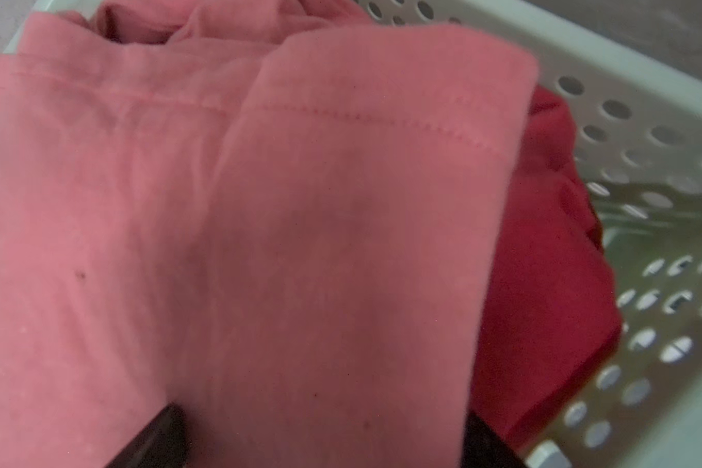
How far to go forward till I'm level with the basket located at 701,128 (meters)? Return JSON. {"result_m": 0.031}
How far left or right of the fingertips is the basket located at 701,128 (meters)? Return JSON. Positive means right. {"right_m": 0.103}
